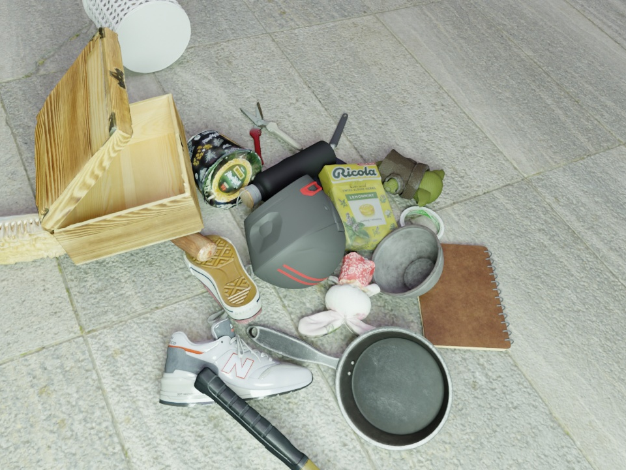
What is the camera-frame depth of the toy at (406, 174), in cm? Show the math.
Opposite edges: (376, 164), (441, 191)
Physical span parallel to the image plane: about 14.9 cm
Apparent span = sqrt((441 - 376)^2 + (191 - 164)^2) = 70 px
Focal length: about 600 px
Depth = focal length * physical span / apparent span = 600 * 14.9 / 70 = 127.7 cm
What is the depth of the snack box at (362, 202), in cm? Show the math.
Opposite edges: (340, 164), (372, 250)
Physical span parallel to the image plane: about 18.0 cm
Apparent span = sqrt((372 - 340)^2 + (250 - 164)^2) = 92 px
Depth = focal length * physical span / apparent span = 600 * 18.0 / 92 = 117.4 cm
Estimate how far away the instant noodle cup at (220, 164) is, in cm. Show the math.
Opposite edges: (216, 131), (217, 207)
Physical span parallel to the image plane: about 15.1 cm
Apparent span = sqrt((217 - 216)^2 + (207 - 131)^2) = 76 px
Depth = focal length * physical span / apparent span = 600 * 15.1 / 76 = 119.2 cm
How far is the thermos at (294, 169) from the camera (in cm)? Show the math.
Opposite edges: (240, 198), (335, 151)
Physical span parallel to the image plane: about 20.9 cm
Apparent span = sqrt((335 - 240)^2 + (198 - 151)^2) = 106 px
Depth = focal length * physical span / apparent span = 600 * 20.9 / 106 = 118.3 cm
